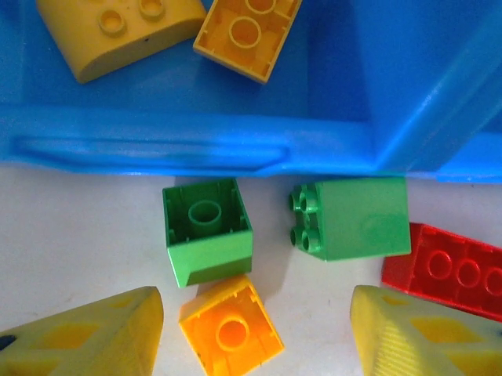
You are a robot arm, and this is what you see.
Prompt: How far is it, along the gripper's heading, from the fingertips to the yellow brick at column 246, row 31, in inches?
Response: 3 inches in the pointing direction.

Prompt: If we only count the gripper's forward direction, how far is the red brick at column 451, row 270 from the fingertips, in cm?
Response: 4 centimetres more.

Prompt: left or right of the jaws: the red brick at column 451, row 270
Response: Right, judging by the image.

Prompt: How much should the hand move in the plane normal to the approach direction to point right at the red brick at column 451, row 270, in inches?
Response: Shift 4 inches right and 1 inch down.

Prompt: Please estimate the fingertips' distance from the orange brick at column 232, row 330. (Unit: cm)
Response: 4 centimetres, roughly.

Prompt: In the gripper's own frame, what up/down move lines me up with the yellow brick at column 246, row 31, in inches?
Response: Go 3 inches up.

